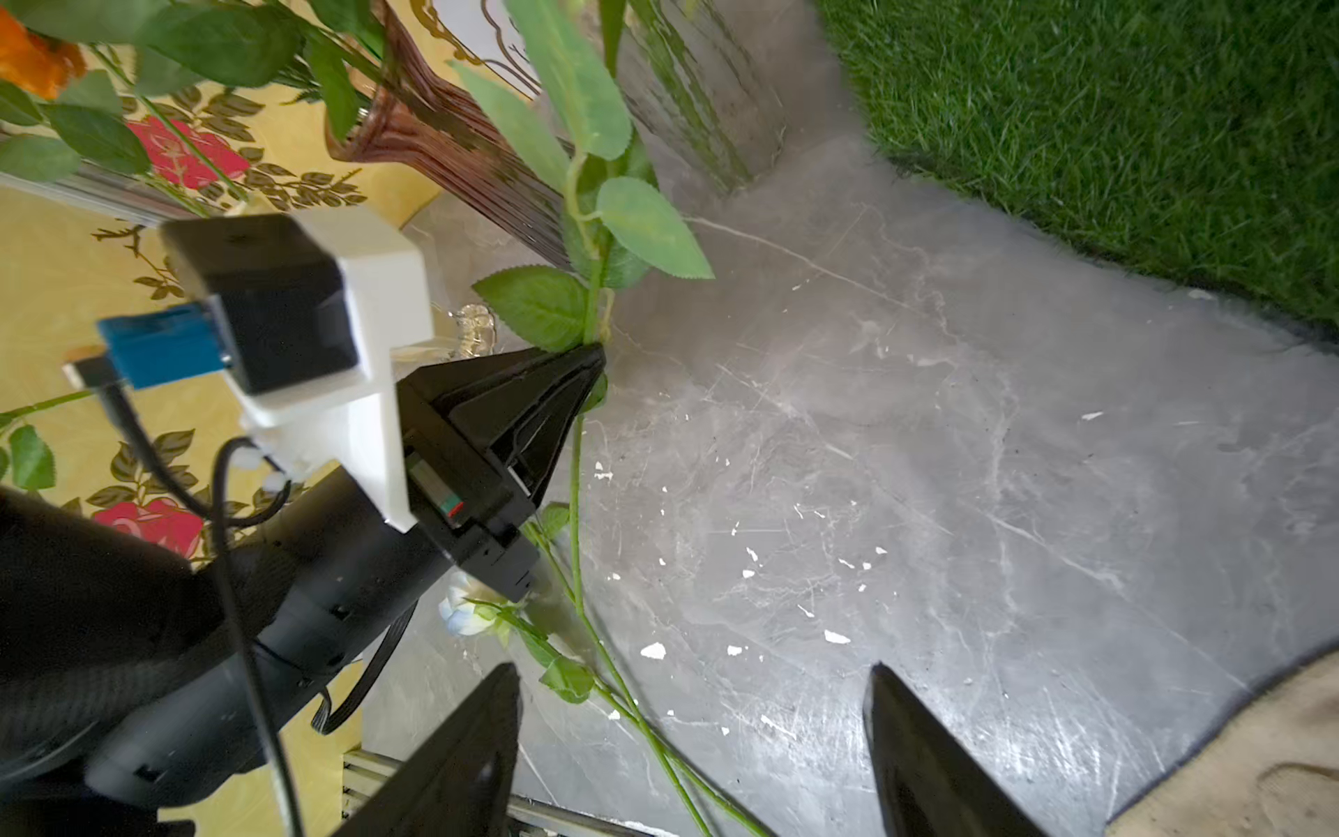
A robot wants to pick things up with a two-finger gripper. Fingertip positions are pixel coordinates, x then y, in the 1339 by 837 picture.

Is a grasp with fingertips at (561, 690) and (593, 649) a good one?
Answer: Yes

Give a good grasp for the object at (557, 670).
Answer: [[572, 704], [599, 663]]

